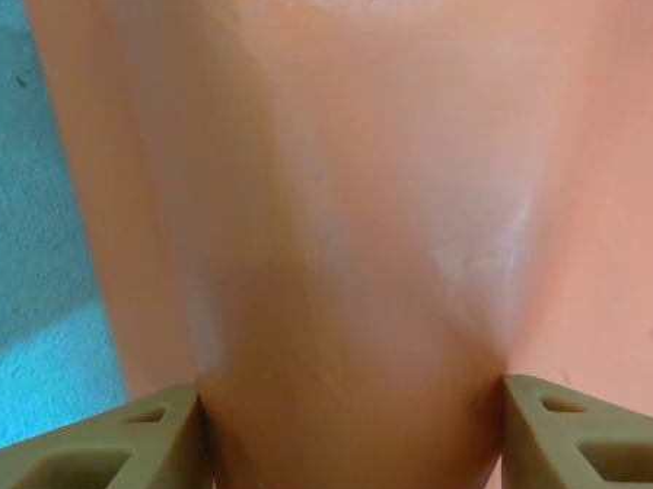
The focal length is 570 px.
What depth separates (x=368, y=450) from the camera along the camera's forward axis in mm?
75

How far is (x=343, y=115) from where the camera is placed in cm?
6.4

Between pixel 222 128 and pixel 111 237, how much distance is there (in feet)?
0.191

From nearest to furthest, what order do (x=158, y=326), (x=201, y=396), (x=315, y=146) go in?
(x=315, y=146), (x=201, y=396), (x=158, y=326)

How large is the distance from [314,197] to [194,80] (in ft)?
0.061

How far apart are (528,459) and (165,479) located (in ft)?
0.152

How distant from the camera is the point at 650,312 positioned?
0.371ft

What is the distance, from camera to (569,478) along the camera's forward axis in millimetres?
64

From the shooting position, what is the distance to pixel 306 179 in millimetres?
64

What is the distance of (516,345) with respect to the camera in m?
0.088

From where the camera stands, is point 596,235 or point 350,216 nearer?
point 350,216

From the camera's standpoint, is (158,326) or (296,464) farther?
(158,326)

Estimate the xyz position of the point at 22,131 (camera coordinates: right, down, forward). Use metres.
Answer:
(-0.056, -0.021, 0.105)

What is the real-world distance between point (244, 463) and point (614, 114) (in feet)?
0.270

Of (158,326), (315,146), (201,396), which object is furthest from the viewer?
(158,326)

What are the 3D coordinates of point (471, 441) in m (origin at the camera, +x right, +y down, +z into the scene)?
(0.021, 0.028, 0.084)

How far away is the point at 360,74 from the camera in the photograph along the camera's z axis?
0.064m

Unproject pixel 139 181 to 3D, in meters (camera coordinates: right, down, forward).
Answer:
(-0.035, -0.012, 0.107)

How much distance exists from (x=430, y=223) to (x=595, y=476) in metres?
0.034

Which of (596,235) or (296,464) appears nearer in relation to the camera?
(296,464)

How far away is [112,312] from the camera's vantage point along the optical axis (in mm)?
118

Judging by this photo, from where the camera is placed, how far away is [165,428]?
0.257ft

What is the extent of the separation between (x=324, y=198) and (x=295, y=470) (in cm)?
3.6
